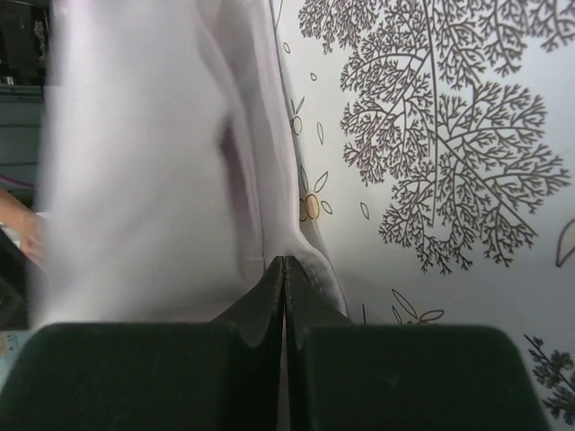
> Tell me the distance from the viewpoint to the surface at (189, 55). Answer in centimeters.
14.6 centimeters
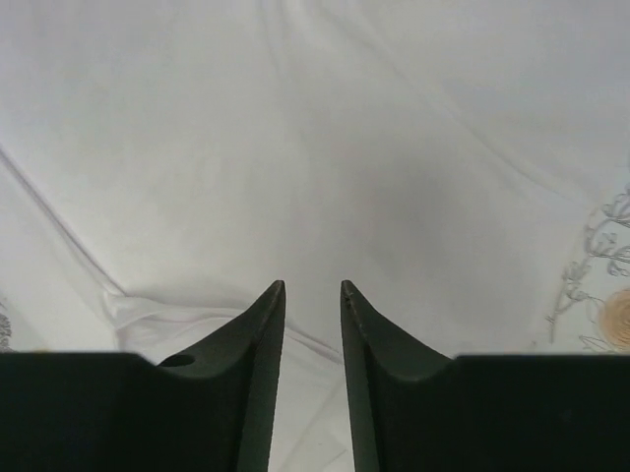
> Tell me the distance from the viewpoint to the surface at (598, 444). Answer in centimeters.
2.9 centimeters
